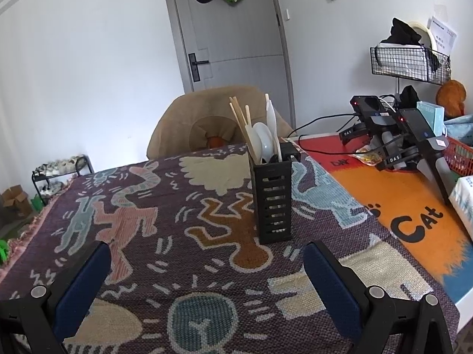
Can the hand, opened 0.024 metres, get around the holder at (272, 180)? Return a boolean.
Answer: False
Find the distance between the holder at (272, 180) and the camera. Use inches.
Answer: 10.4 inches
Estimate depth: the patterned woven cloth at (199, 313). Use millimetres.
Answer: 226 millimetres
